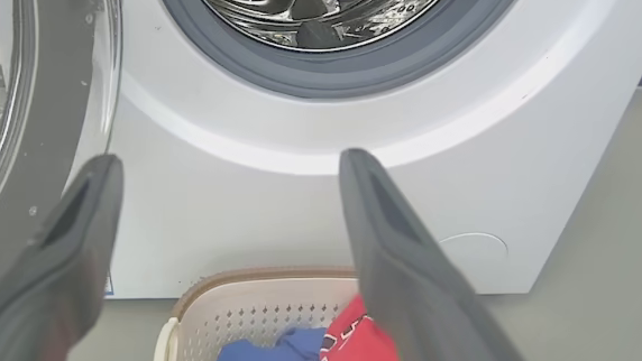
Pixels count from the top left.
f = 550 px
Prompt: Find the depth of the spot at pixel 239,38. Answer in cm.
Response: Approx. 50.8 cm.

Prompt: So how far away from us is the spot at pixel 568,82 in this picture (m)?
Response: Approx. 0.549 m.

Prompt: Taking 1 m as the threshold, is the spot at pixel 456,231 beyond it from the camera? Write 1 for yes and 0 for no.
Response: 0

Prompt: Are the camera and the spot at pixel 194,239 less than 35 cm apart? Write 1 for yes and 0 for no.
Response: 0

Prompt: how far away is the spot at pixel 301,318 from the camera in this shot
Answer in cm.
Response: Approx. 61.4 cm.

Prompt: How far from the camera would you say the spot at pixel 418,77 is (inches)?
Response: Approx. 21.4 in.

